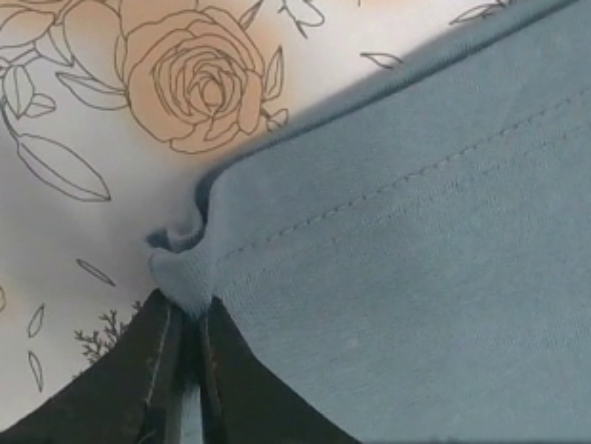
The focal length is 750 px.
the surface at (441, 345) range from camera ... 161 millimeters.
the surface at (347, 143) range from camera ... 145 millimeters.
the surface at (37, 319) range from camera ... 148 millimeters.
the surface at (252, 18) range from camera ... 134 millimeters.
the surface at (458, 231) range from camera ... 154 millimeters.
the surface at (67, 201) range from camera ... 141 millimeters.
